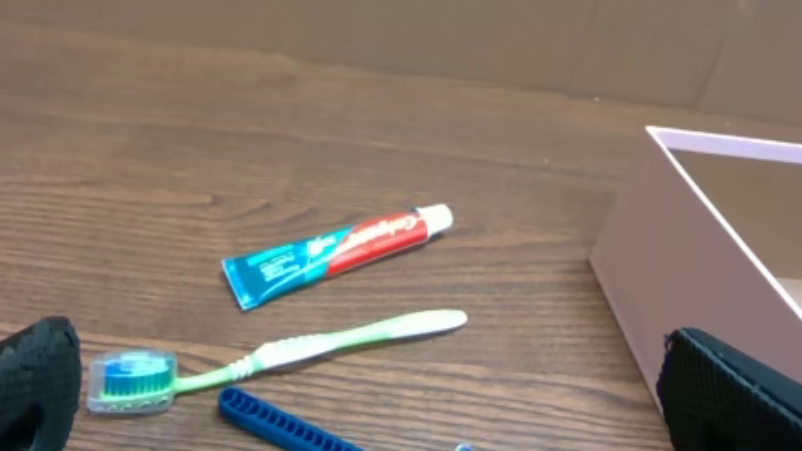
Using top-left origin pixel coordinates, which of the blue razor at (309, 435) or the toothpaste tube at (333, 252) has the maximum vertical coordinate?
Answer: The blue razor
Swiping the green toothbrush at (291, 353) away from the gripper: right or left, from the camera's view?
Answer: Left
